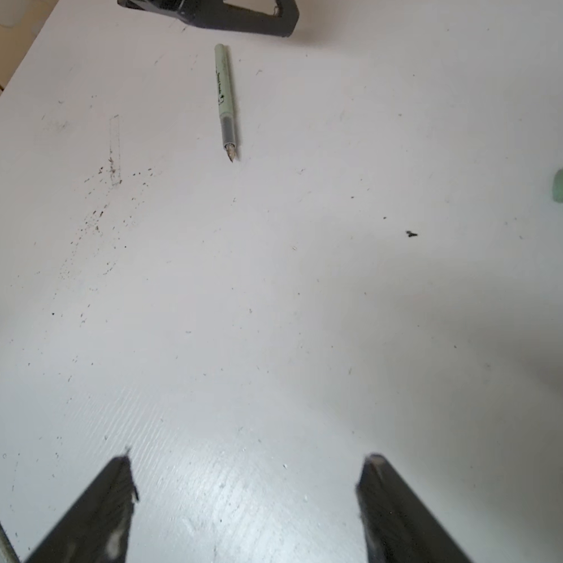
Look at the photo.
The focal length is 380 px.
L/R of the green pen at pixel (219, 48) w.r.t. gripper	left
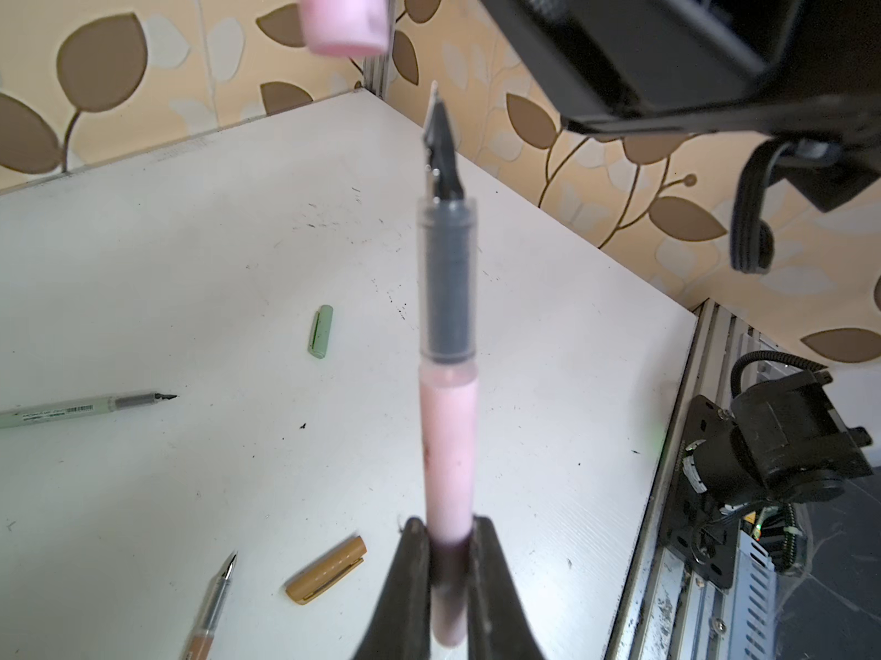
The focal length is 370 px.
L/R of the green pen at pixel (99, 404) w.r.t. gripper	left
